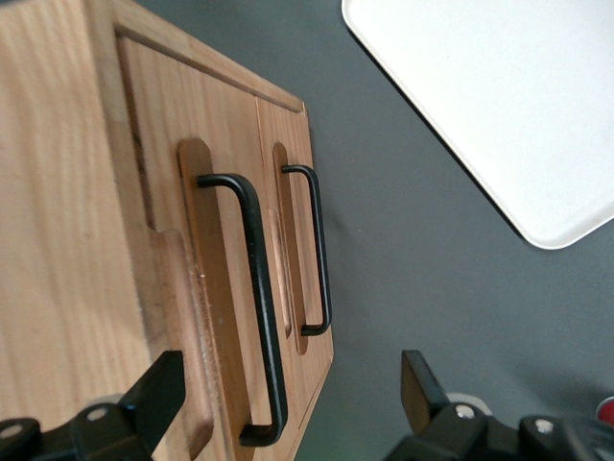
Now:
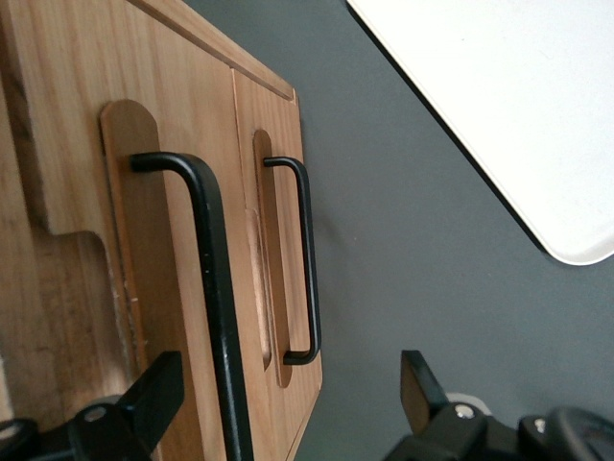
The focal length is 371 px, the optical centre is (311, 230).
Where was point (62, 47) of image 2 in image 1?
[157, 109]
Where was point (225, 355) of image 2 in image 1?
[265, 314]
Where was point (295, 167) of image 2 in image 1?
[306, 173]
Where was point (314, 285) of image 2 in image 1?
[325, 270]
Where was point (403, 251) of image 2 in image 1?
[401, 240]
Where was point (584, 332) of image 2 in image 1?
[559, 307]
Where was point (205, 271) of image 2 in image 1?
[251, 255]
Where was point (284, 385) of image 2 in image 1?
[302, 352]
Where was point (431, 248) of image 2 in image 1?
[425, 237]
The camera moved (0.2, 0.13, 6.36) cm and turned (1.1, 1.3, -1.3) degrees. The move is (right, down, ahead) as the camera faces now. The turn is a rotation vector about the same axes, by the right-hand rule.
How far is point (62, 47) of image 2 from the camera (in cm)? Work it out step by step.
Same point in image 1: (157, 109)
Lens distortion: small
With the camera's turn undone = (157, 109) rotated by (-1.1, -1.3, 1.3) degrees = (151, 112)
Parallax in x = 151 - 62 = 89 px
Pixels from centre = 151 - 311 = -160 px
Depth = (focal length · move right - pixels from centre · move ahead) / parallax = (371 · 0.2 - (-160) · 6.36) / 89 = (74.2 - (-1017.6)) / 89 = 1091.8 / 89 = 12.3 cm
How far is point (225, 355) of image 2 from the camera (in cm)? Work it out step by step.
Same point in image 1: (265, 314)
Lens distortion: small
With the camera's turn undone = (265, 314) rotated by (-1.1, -1.3, 1.3) degrees = (254, 321)
Parallax in y = 321 - 355 = -34 px
Pixels from centre = 321 - 230 = 91 px
Depth = (focal length · move down - pixels from centre · move ahead) / parallax = (371 · 0.13 - 91 · 6.36) / (-34) = (48.23 - 578.76) / (-34) = -530.53 / (-34) = 15.6 cm
